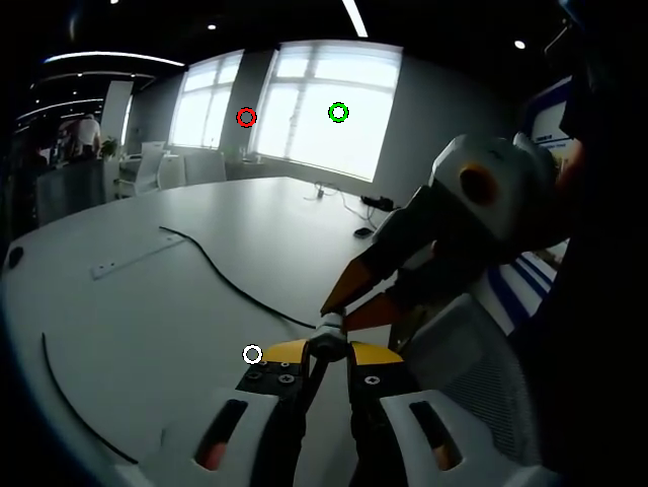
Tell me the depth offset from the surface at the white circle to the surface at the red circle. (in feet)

7.8 feet

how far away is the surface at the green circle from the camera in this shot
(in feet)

7.4 feet

